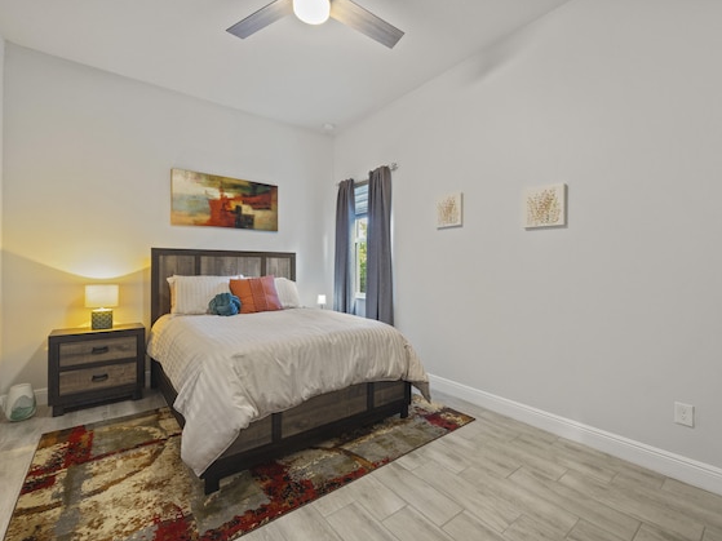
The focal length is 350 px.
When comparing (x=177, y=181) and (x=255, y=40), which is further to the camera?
(x=177, y=181)

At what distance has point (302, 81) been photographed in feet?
11.2

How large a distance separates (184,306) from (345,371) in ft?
5.99

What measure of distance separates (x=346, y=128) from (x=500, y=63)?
2198 millimetres

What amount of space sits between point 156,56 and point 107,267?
6.33 ft

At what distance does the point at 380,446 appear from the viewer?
225 centimetres

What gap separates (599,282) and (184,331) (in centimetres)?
287

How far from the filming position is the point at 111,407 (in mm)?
2942

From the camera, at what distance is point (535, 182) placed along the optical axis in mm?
2551

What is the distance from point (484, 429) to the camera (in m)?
2.50

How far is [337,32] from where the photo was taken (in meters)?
2.69

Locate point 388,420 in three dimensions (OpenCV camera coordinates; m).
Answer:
(0.21, 1.12, 2.62)

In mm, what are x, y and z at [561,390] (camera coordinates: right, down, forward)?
(1408, 842, 2414)

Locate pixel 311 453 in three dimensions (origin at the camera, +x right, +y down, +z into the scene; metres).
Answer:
(-0.30, 1.12, 2.16)

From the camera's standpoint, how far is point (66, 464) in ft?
6.80

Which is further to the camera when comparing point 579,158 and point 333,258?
point 333,258

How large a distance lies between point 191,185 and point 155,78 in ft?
3.34

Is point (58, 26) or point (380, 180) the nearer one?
point (58, 26)

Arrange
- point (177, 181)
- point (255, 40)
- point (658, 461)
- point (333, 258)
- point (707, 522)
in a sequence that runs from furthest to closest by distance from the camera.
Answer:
point (333, 258) > point (177, 181) > point (255, 40) > point (658, 461) > point (707, 522)

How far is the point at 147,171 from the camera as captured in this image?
3548mm

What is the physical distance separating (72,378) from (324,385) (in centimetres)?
213

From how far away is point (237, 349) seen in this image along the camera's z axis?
1934mm

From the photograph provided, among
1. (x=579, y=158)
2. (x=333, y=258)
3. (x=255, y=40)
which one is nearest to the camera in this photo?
(x=579, y=158)
